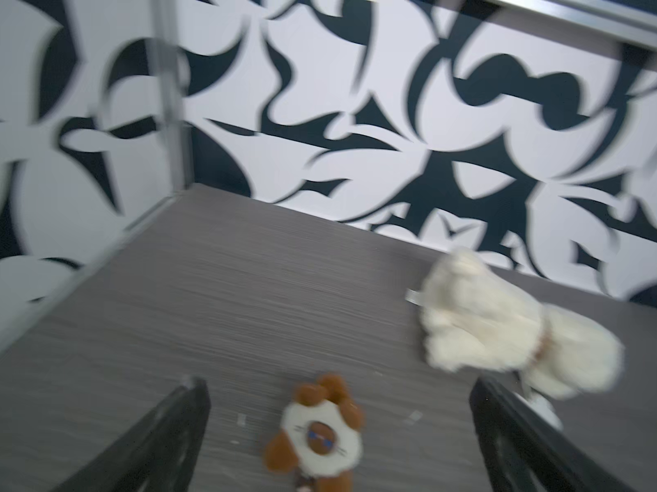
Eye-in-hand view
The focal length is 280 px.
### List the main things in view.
Two plush toys, patterned panels, dark surface, gripper fingers

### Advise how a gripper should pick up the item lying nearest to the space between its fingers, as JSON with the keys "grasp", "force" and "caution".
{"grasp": "close the fingers around the middle of the body", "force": "gentle but firm enough to compress the soft filling", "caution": "avoid pulling on the limbs or ears"}

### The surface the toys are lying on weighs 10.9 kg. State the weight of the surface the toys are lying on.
10.9 kg

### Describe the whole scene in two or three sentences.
Two soft toys lie on a dark grey-brown surface, a small brown-and-white one near the front and a larger cream one to the right. Behind and to the left stand white panels with bold, dark curving patterns. Two dark gripper fingers reach in from the bottom of the view.

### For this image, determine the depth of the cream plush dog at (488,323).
344 mm

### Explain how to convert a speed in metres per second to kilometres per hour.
Multiply the speed in metres per second by 3.6 to get kilometres per hour.

